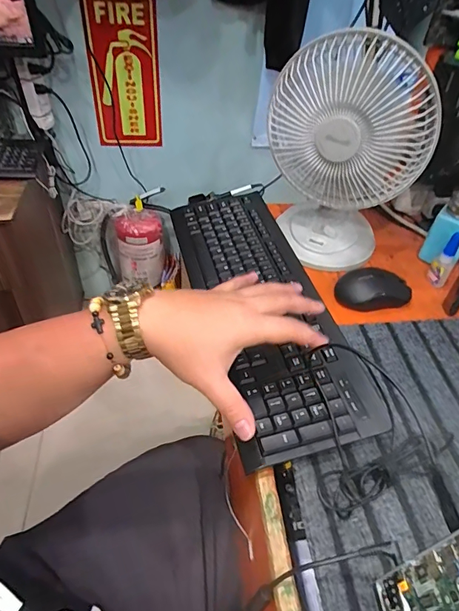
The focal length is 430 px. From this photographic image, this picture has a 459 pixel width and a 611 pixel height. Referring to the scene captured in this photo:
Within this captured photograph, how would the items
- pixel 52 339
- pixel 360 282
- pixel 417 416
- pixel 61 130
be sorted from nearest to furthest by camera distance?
pixel 52 339
pixel 417 416
pixel 360 282
pixel 61 130

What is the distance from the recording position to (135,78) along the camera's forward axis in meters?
1.125

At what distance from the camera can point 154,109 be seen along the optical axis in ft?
3.998

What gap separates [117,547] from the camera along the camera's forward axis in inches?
19.38

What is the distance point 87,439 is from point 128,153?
843mm

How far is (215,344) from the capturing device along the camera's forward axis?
37.0 centimetres

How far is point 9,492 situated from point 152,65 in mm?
1185

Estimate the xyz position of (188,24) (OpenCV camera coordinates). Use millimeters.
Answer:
(-96, -659, 1009)

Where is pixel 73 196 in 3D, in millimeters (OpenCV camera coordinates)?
(-476, -334, 1315)

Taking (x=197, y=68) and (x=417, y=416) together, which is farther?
(x=197, y=68)

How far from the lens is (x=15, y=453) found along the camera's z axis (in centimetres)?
117.1

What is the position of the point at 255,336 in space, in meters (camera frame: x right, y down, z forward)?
(0.023, 0.028, 0.386)

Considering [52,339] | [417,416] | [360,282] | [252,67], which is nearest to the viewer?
[52,339]

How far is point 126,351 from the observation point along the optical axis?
1.233 ft

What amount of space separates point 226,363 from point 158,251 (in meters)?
1.003

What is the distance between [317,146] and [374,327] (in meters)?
0.229

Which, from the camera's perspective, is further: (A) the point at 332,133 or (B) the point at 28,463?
(B) the point at 28,463

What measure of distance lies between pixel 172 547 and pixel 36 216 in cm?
81.1

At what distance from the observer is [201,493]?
0.559 meters

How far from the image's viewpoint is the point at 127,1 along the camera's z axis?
1007 mm

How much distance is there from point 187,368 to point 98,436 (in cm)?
96.5

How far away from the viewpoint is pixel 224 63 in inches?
43.10

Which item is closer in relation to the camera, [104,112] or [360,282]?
[360,282]
